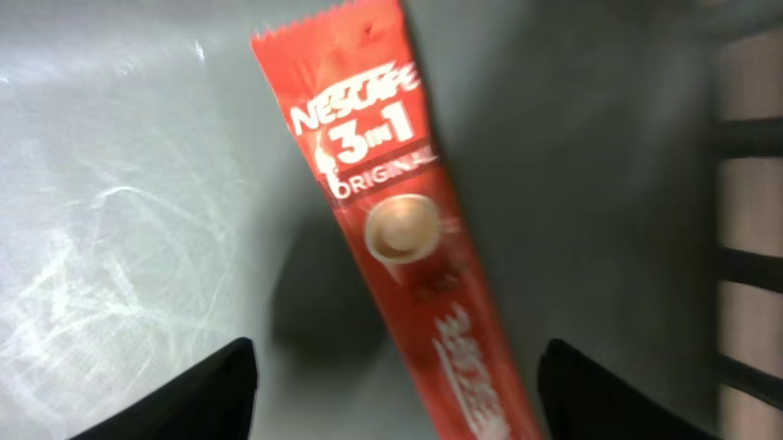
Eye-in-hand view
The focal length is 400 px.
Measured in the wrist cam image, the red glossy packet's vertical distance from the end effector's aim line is 7 centimeters up.
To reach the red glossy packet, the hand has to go left.
